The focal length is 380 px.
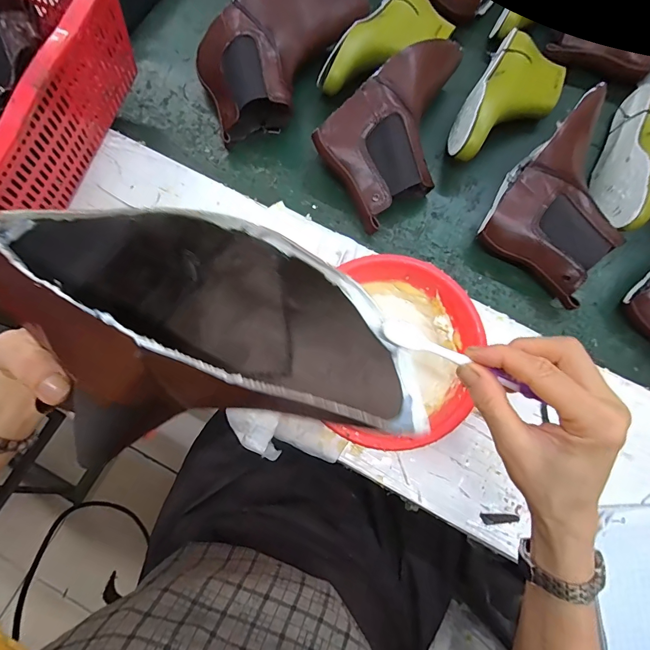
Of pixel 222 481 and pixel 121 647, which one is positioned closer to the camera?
pixel 121 647

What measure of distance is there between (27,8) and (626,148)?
30.31 inches

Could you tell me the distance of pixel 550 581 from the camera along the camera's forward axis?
0.855 ft

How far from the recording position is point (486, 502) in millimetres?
421

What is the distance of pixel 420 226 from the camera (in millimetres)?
532

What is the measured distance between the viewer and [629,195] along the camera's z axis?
0.481 metres

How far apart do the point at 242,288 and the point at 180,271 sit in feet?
0.135

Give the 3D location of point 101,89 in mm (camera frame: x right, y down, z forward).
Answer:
(-271, -286, 464)

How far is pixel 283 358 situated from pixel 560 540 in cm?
21.8

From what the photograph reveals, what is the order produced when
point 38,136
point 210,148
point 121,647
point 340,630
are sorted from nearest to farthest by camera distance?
point 121,647 < point 340,630 < point 38,136 < point 210,148

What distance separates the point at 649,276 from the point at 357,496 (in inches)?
19.31

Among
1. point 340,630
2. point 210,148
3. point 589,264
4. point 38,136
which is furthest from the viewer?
point 210,148

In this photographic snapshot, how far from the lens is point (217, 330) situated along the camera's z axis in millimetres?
253

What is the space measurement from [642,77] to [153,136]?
726mm

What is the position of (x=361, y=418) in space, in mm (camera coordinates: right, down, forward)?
(17, 45, 181)

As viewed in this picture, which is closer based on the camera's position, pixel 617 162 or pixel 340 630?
pixel 340 630

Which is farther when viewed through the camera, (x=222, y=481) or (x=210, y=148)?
(x=210, y=148)

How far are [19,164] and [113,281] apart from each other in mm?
253

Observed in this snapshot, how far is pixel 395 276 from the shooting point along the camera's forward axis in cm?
41.2

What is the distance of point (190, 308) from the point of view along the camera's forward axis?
25.3 centimetres

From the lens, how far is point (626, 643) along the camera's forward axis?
1.261ft

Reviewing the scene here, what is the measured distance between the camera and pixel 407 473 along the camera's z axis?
42.5 centimetres

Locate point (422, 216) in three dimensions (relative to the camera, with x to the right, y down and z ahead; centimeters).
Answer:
(13.7, -15.2, 53.6)
